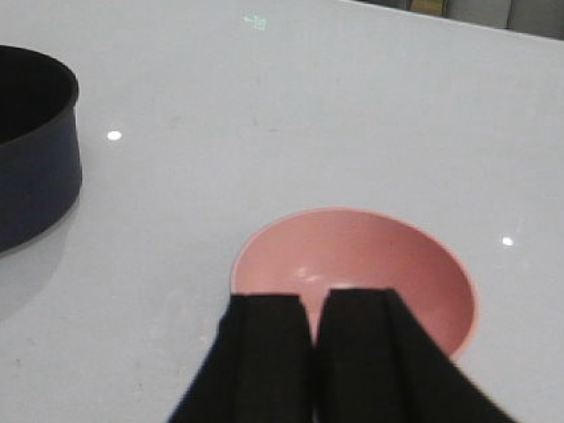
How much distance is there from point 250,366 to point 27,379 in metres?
0.32

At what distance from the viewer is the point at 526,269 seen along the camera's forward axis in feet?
1.51

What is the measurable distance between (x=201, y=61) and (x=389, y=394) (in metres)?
0.66

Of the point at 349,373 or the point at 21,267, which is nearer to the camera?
the point at 349,373

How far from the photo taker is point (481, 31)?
0.83 m

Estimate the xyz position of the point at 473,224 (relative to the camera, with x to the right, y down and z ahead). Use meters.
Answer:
(0.146, 0.010, 0.499)

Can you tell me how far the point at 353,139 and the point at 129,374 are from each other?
306mm

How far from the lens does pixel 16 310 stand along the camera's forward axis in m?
0.40

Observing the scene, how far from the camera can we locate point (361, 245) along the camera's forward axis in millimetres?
411

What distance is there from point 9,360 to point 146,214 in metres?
0.14

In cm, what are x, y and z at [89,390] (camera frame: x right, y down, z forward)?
(-10.3, 9.5, 36.3)

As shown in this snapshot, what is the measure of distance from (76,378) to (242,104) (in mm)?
337

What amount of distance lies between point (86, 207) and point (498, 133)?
14.95 inches

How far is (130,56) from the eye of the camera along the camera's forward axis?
705 mm

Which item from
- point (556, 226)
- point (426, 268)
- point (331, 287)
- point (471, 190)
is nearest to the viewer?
point (426, 268)

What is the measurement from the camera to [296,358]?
0.09m

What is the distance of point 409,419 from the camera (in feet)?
0.26

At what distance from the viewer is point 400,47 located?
77.3 centimetres

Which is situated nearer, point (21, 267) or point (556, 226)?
point (21, 267)

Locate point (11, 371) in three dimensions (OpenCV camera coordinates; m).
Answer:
(-0.147, 0.087, 0.370)

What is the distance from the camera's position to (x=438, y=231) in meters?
0.49

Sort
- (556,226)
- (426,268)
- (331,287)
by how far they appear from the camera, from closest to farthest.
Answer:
(426,268) < (331,287) < (556,226)

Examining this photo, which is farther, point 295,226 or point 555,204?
point 555,204
